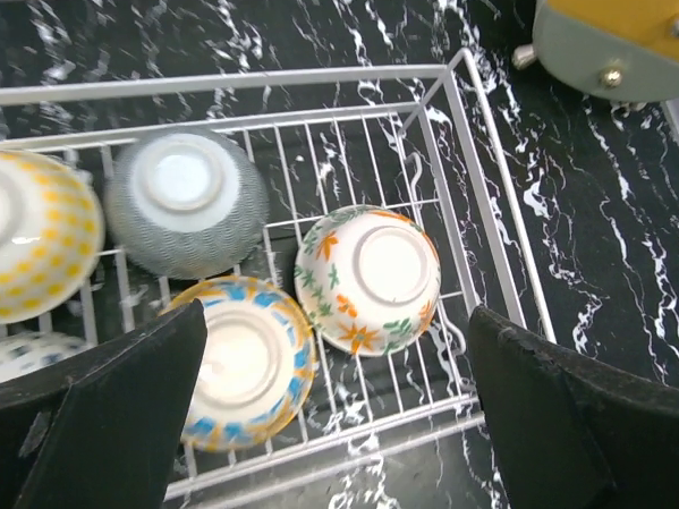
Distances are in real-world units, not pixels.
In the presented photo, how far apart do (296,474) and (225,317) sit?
0.163 metres

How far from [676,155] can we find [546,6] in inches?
10.95

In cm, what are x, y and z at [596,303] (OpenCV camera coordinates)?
(27.0, 5.1, 46.1)

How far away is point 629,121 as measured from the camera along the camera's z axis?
1.746 ft

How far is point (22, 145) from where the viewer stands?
31.2cm

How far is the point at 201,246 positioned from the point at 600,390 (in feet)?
0.861

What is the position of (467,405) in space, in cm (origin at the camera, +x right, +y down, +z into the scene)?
(11.6, 13.7, 40.1)

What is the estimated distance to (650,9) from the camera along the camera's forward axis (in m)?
0.388

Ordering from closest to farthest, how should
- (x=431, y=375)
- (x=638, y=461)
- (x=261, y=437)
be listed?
(x=638, y=461), (x=261, y=437), (x=431, y=375)

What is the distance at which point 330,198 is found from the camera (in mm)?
414

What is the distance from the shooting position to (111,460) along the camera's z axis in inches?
3.50

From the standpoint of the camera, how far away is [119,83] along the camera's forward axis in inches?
11.05

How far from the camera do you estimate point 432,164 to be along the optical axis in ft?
1.296

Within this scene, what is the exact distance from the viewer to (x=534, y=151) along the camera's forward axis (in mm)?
487

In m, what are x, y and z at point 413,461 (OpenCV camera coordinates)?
(0.063, 0.178, 0.378)

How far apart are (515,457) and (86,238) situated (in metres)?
0.291

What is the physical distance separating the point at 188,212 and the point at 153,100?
0.562ft

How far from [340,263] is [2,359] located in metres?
0.204

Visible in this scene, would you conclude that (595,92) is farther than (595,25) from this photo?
Yes

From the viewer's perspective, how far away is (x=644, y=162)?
20.61 inches

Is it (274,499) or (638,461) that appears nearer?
(638,461)

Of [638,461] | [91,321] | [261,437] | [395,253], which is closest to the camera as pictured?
[638,461]

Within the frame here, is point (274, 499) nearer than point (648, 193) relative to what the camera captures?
Yes
